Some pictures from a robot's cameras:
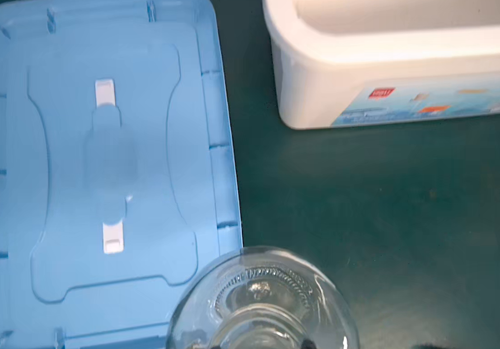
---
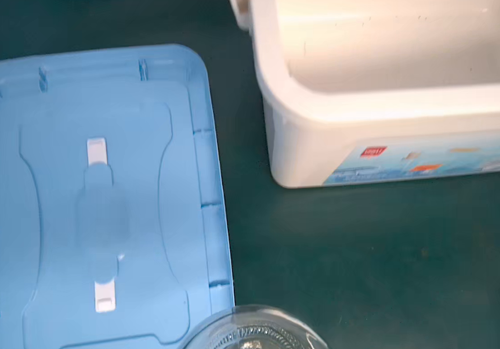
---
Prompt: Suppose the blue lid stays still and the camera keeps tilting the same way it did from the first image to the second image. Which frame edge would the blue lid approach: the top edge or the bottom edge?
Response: The bottom edge.

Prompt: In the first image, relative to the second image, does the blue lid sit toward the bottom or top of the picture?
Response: Top.

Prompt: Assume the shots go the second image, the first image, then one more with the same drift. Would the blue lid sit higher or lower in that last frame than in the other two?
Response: Higher.

